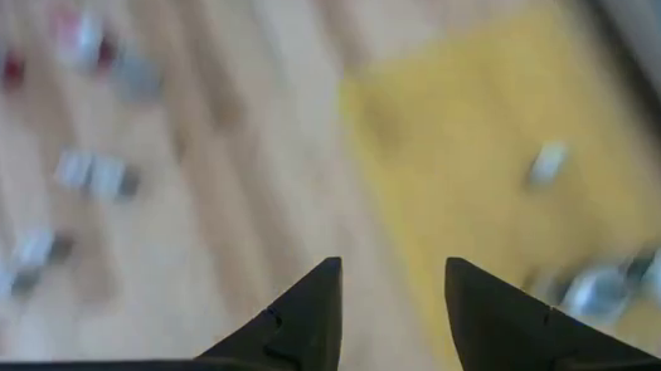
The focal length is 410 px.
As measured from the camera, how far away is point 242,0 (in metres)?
0.419

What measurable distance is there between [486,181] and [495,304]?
293 millimetres

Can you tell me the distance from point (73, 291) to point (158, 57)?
0.782 feet

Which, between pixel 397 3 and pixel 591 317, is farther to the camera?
pixel 397 3

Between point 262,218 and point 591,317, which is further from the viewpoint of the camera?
point 262,218

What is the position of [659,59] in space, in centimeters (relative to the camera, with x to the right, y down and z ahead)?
(28.6, -11.0, 33.9)

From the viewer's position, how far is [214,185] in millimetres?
385

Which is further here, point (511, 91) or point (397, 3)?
point (397, 3)

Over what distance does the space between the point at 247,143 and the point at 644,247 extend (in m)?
0.351

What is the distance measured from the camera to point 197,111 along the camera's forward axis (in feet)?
1.320

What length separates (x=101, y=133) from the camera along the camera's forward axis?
0.414 m

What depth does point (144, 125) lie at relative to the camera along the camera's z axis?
0.409 m

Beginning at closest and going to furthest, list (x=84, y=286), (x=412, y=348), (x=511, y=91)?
(x=412, y=348) → (x=511, y=91) → (x=84, y=286)

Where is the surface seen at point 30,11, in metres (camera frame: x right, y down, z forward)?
(-0.316, -0.184, 0.456)

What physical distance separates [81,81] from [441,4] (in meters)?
0.365

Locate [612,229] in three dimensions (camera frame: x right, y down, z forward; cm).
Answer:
(23.4, 3.6, 32.1)

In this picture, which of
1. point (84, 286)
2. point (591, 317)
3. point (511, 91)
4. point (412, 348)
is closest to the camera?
point (591, 317)

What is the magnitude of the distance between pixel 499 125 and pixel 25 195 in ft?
1.492

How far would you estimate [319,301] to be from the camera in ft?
0.256

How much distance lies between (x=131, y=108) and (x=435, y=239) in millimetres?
317

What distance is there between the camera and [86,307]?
15.04 inches

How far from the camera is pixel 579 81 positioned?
34.9 centimetres

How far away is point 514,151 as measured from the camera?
0.347 m
